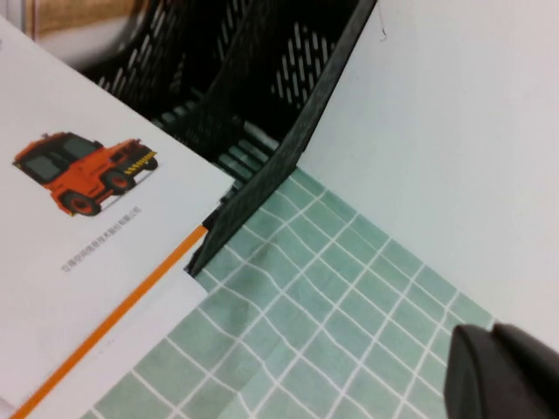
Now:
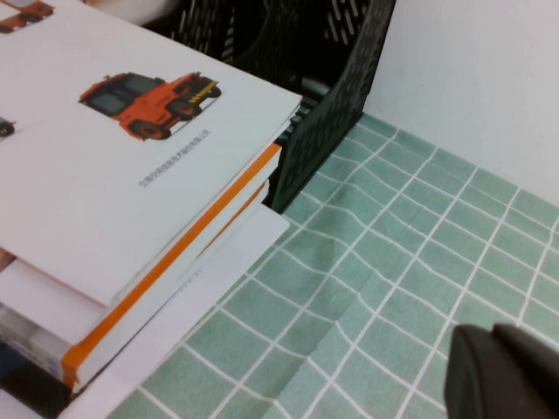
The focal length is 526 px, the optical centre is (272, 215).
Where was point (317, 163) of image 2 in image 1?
[245, 218]
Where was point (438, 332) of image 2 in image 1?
[331, 405]
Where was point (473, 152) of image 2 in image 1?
[389, 223]
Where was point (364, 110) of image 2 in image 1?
[298, 164]
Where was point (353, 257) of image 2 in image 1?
[264, 323]
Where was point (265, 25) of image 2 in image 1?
[213, 85]
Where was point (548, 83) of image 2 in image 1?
[463, 179]
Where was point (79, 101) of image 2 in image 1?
[13, 163]
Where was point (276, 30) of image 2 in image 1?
[224, 87]
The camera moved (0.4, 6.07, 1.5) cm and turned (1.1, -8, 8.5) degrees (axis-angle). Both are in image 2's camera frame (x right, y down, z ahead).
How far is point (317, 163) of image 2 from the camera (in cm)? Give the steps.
Match in image 1: (245, 218)
Lens distortion: small
Corrected for the turn = (245, 218) rotated by (-1.1, 8, -8.5) degrees = (320, 227)
Shift in y = 227 - 163 = 64 px
Pixels from centre = 227 - 215 = 12 px
Depth = (focal length * move down - pixels from centre * move ahead) / shift = (526 * 6.07 - 12 * 1.5) / 64 = (3192.82 - 18) / 64 = 3174.82 / 64 = 49.6 cm
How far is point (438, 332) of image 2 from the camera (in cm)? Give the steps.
Match in image 1: (331, 405)
Lens distortion: small
Corrected for the turn = (331, 405) rotated by (-1.1, 8, -8.5) degrees = (437, 406)
Shift in y = 406 - 332 = 74 px
Pixels from centre = 406 - 215 = 191 px
Depth = (focal length * move down - pixels from centre * move ahead) / shift = (526 * 6.07 - 191 * 1.5) / 74 = (3192.82 - 286.5) / 74 = 2906.32 / 74 = 39.3 cm
